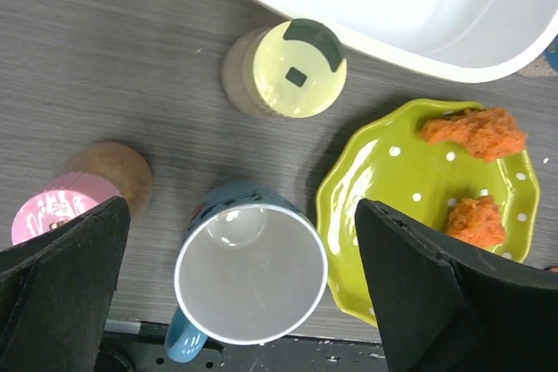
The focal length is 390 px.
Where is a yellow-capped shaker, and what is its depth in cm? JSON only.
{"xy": [284, 62], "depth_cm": 18.2}
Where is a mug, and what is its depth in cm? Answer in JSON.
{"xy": [250, 269], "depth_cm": 26.7}
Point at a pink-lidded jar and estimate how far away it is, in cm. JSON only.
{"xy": [101, 165], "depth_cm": 24.2}
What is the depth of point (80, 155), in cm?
26.4
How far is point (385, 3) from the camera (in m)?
0.289
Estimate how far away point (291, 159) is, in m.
0.303
